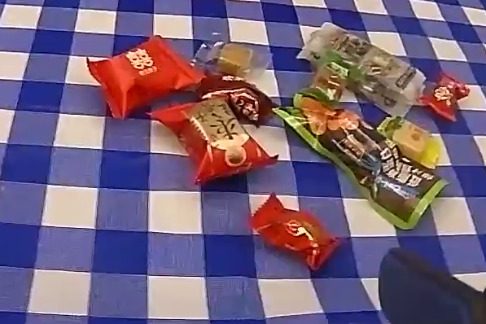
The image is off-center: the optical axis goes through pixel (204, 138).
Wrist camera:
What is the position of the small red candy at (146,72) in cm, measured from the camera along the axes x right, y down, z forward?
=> (-2.2, -2.0, 36.6)
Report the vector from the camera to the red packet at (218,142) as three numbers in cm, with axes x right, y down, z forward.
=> (2.0, 2.0, 32.7)
